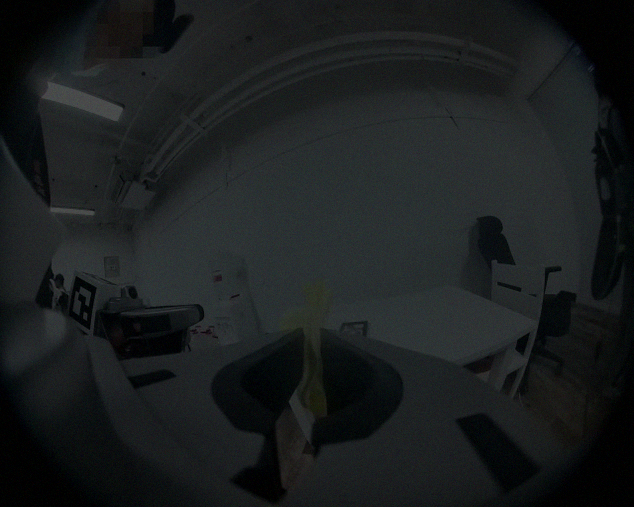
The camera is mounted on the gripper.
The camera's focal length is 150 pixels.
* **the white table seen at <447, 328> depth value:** 37 cm
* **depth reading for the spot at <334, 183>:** 115 cm
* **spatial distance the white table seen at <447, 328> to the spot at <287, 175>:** 148 cm
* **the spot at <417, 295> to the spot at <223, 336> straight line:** 158 cm
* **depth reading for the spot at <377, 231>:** 107 cm
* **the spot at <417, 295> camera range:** 72 cm
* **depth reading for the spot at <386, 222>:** 105 cm
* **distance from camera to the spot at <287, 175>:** 126 cm
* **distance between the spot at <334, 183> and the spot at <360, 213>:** 33 cm
